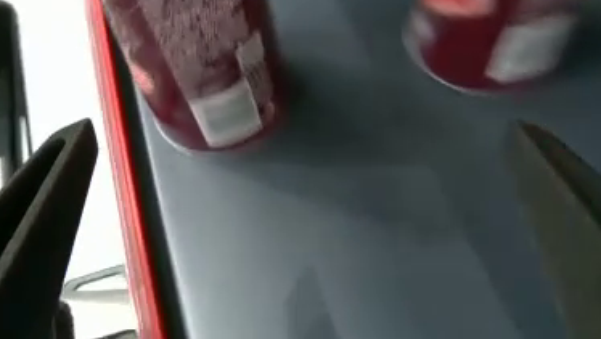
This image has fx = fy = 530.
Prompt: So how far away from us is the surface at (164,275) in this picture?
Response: approx. 8.1 inches

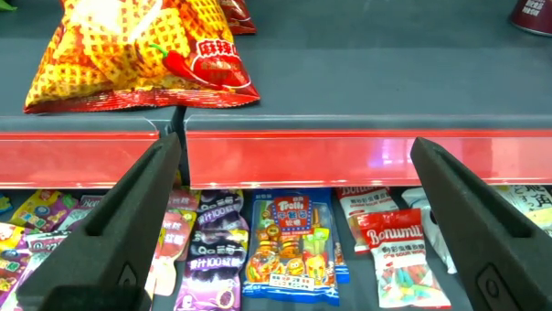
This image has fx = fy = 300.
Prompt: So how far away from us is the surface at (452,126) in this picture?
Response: approx. 9.4 inches

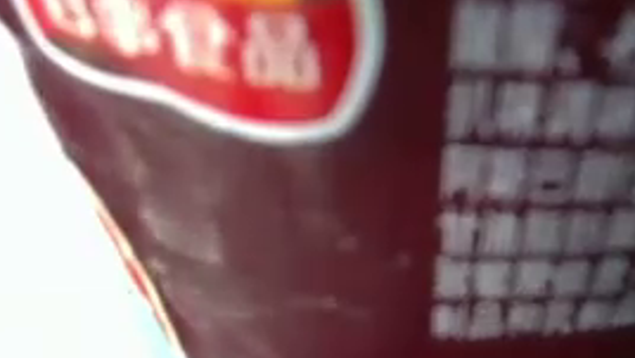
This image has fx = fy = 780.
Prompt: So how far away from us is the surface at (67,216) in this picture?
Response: approx. 11.6 inches

